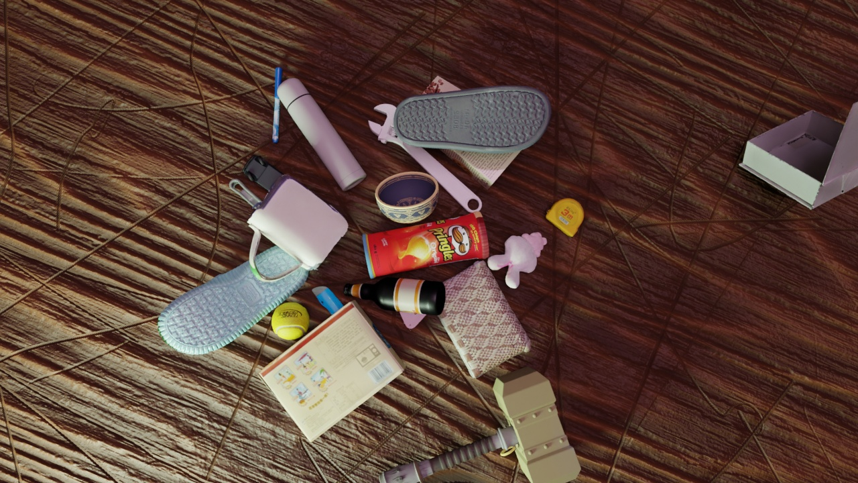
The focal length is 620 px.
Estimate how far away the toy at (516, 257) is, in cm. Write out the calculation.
Endpoints: (546, 239), (505, 281)
True size ~ 10.8 cm
Size in pixels = sqrt((546 - 505)**2 + (281 - 239)**2) = 59 px
Distance = focal length * true size / size in pixels = 620 * 10.8 / 59 = 113.5 cm
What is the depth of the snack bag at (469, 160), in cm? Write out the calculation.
Endpoints: (423, 91), (502, 173)
True size ~ 20.8 cm
Size in pixels = sqrt((502 - 423)**2 + (173 - 91)**2) = 114 px
Distance = focal length * true size / size in pixels = 620 * 20.8 / 114 = 113.1 cm
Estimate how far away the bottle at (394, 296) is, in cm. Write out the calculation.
Endpoints: (343, 289), (445, 299)
True size ~ 18.1 cm
Size in pixels = sqrt((445 - 343)**2 + (299 - 289)**2) = 102 px
Distance = focal length * true size / size in pixels = 620 * 18.1 / 102 = 110.0 cm
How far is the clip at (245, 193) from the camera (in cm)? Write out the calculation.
Endpoints: (230, 181), (258, 205)
True size ~ 6.8 cm
Size in pixels = sqrt((258 - 230)**2 + (205 - 181)**2) = 37 px
Distance = focal length * true size / size in pixels = 620 * 6.8 / 37 = 113.9 cm
